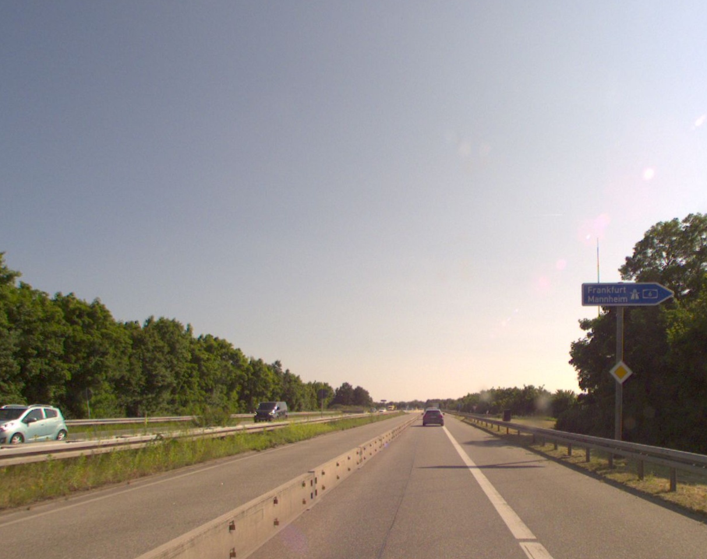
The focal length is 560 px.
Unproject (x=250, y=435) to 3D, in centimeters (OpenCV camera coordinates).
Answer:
(-421, 636, 2331)

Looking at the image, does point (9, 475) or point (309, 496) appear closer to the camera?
point (309, 496)

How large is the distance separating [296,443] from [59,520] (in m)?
17.6

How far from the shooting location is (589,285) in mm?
18543

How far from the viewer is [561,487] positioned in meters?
9.84

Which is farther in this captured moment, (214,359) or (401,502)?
(214,359)

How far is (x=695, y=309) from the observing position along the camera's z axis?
23492 millimetres

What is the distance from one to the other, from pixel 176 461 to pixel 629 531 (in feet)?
39.2

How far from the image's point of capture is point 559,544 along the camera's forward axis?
18.7ft

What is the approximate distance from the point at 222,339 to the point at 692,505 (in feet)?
225

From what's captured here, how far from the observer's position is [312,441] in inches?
1076

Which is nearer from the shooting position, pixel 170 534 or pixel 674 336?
pixel 170 534

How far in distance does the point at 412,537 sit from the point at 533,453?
12.6 meters

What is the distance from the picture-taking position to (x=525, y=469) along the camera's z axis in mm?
13212

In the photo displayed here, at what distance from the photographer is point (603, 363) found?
32.4 metres

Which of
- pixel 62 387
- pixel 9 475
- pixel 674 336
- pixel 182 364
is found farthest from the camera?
pixel 182 364

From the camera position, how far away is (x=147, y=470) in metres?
13.2

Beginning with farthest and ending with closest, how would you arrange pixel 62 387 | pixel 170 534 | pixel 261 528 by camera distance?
pixel 62 387 → pixel 170 534 → pixel 261 528

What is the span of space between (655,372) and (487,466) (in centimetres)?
1642

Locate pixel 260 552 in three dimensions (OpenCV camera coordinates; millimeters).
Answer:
(-1021, 2930, 5903)

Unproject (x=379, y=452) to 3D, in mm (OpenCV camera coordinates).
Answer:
(942, 6013, 19310)

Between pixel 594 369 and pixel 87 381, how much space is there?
3411 cm

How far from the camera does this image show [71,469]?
36.1ft
